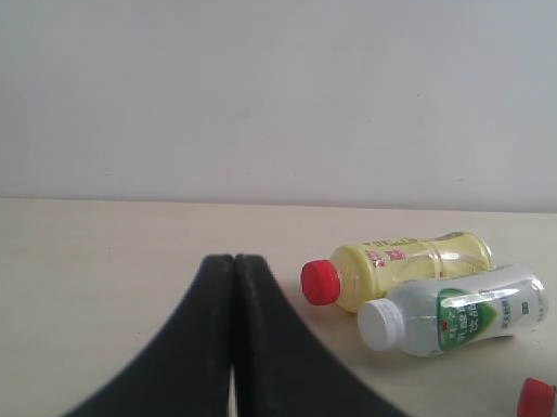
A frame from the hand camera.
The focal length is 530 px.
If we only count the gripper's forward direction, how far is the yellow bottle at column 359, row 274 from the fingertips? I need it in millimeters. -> 318 millimeters
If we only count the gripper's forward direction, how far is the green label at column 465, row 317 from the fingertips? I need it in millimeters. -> 269 millimeters
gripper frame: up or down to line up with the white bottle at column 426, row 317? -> down
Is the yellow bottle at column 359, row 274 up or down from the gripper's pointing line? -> down
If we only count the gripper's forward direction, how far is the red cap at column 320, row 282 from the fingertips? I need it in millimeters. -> 317 millimeters
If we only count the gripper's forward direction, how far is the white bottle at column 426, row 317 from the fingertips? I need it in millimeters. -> 260 millimeters
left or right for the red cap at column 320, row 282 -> right
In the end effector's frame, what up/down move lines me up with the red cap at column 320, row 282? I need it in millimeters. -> down 212 millimeters
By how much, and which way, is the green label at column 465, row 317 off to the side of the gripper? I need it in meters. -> right 0.191 meters
